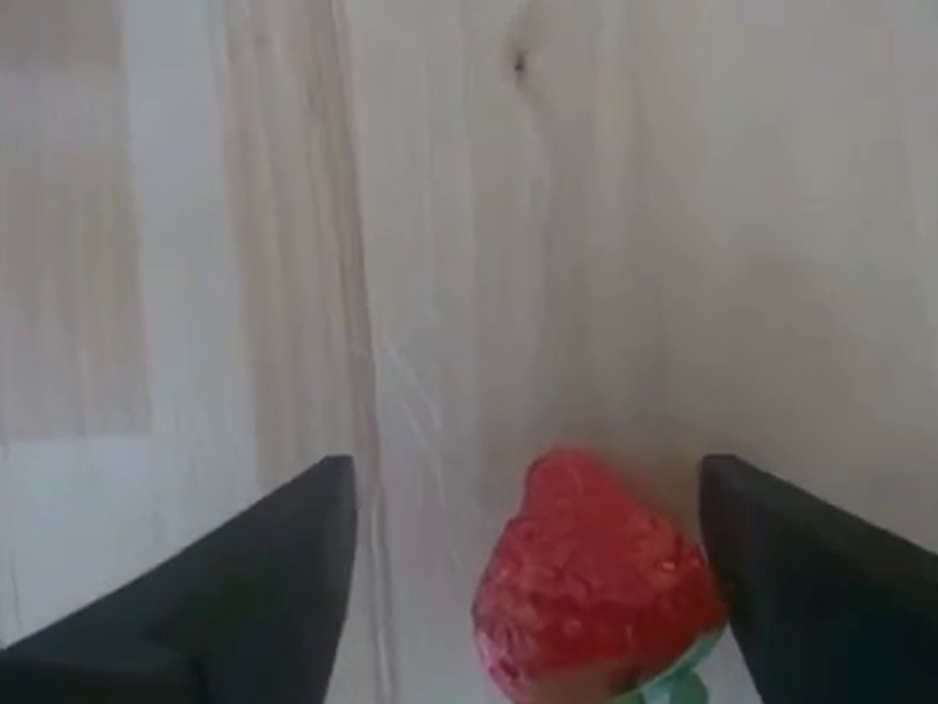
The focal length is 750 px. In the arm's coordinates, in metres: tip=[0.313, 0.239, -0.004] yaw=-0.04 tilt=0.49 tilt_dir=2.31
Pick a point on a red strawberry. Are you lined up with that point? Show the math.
Red strawberry: at (561, 661)
Spot straight below the gripper: (550, 494)
Gap right in the picture ≈ 0.004 m
Gap up in the picture ≈ -0.022 m
Picture right, in the arm's axes = (cos(yaw), sin(yaw)) = (cos(-0.04), sin(-0.04)) = (0.999, -0.040)
Picture up, in the arm's axes = (-sin(yaw), cos(yaw)) = (0.040, 0.999)
Move = gap right × picture right + gap up × picture up = 0.004 × (0.999, -0.040) + (-0.022) × (0.040, 0.999) = (0.003, -0.022) m
New position = tip + move = (0.313, 0.239) + (0.003, -0.022) = (0.316, 0.217) m
Distance to move = √(0.003² + (-0.022)²) = 0.022 m
Lined up (within 0.02 m)? 0.022 ≥ 0.02, so no
